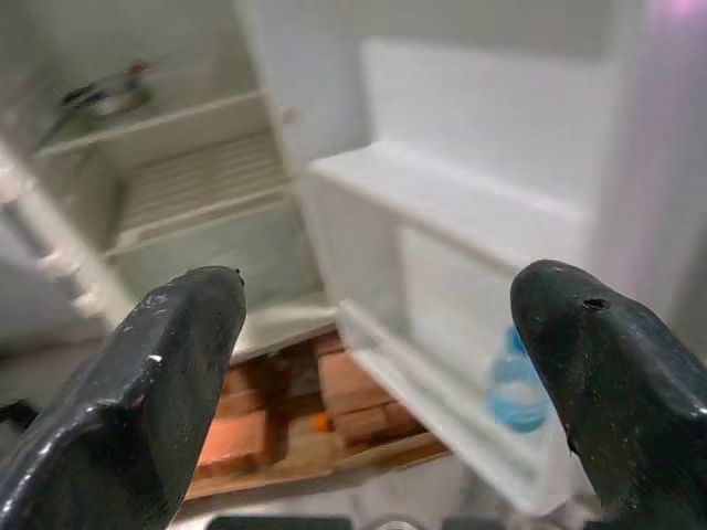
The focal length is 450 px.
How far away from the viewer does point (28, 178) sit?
0.579 metres

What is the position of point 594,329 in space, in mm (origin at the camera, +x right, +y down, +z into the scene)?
(38, 11, 72)

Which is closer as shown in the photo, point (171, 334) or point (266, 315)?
point (171, 334)

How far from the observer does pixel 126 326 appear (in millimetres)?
69

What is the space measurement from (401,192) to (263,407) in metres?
0.666

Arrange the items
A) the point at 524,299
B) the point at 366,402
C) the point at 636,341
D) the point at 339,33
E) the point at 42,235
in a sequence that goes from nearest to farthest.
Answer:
the point at 636,341 → the point at 524,299 → the point at 339,33 → the point at 42,235 → the point at 366,402

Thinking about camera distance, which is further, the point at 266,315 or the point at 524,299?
the point at 266,315

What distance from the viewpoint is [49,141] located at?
63.4 centimetres

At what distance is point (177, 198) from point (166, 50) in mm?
278

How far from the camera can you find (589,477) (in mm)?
77

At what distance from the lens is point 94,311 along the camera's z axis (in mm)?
666

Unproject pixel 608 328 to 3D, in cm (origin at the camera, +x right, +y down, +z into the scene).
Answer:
(3.9, 1.0, 6.9)

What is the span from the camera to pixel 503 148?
0.346 metres

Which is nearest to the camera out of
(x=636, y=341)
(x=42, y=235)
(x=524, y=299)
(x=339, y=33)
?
(x=636, y=341)

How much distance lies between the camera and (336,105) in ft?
1.513

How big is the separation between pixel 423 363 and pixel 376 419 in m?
0.263

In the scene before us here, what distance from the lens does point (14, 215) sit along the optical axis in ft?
1.804

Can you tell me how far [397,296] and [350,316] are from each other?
0.074 metres

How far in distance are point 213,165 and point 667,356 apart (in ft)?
2.804

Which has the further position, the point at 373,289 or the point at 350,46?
the point at 373,289

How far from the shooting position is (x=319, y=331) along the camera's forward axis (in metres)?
0.836

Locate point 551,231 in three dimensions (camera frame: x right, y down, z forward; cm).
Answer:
(14.4, -2.4, 33.5)

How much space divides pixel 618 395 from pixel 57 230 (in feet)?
2.342
